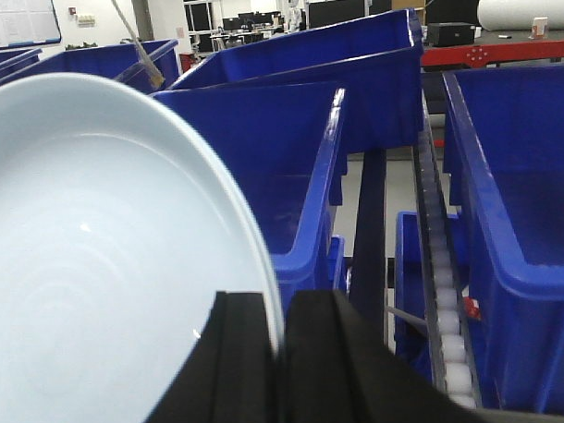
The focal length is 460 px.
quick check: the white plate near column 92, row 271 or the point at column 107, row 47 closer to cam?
white plate near column 92, row 271
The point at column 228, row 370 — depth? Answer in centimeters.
8.5
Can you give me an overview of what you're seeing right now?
A smooth item fills much of the left side of my view, close to the camera, with dark gripper parts beside it at the bottom. Behind it are several blue bins, with a metal strip lined with small rollers running between some of them. Farther back there are windows and parts of a bright room.
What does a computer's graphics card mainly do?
It renders images for the display.
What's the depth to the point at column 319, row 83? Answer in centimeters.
74.1
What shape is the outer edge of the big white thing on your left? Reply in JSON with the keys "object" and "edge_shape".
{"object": "big white thing on the left", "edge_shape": "curved"}
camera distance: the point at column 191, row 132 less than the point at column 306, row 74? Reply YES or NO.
YES
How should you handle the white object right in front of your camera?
Grip its rim gently but securely.
